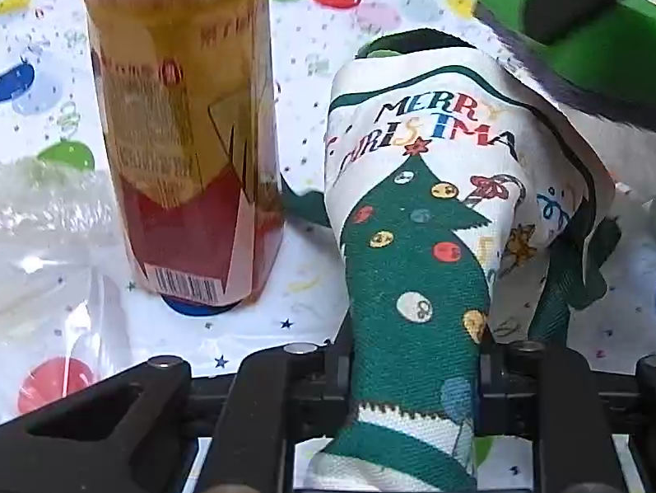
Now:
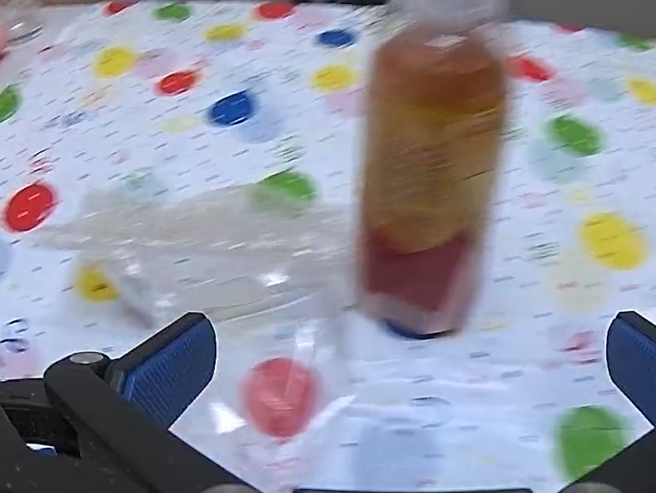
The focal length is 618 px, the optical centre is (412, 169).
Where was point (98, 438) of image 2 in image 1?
on the gripper
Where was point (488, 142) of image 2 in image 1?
[237, 53]
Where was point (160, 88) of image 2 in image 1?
out of view
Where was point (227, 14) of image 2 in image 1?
out of view
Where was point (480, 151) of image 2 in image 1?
[226, 63]
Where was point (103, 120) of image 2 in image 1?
out of view
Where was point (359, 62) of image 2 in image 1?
hidden
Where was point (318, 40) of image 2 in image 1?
out of view
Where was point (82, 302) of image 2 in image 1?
out of view
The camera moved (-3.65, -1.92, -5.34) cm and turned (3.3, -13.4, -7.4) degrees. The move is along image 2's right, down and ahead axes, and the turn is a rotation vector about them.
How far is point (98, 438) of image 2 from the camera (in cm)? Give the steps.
In image 1: it moves with the camera, so can't triangulate
Depth ≈ 6.7 cm
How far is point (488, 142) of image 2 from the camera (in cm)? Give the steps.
In image 1: (237, 53)
Lens distortion: too large to triangulate
Depth ≈ 24.8 cm
